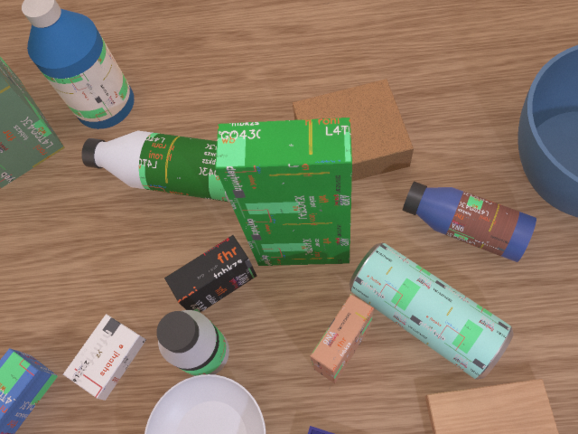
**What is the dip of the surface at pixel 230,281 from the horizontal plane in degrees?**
About 90 deg

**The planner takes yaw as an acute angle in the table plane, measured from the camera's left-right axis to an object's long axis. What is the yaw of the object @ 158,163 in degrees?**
About 12 deg

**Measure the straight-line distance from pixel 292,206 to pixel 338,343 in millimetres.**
About 112mm

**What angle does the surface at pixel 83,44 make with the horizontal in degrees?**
About 54 deg

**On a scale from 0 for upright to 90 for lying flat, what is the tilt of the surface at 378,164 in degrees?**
About 0 deg

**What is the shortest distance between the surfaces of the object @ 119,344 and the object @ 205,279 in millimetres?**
About 47mm

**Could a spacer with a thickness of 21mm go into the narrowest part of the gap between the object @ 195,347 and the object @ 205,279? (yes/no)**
No

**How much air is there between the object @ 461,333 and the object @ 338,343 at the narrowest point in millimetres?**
About 12mm

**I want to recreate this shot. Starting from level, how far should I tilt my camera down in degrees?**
About 66 deg

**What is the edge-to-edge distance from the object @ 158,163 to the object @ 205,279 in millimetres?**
About 44mm

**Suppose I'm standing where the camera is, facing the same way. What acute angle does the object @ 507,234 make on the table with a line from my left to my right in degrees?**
About 26 deg

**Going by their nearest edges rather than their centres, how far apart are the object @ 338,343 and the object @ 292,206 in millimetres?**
About 50mm

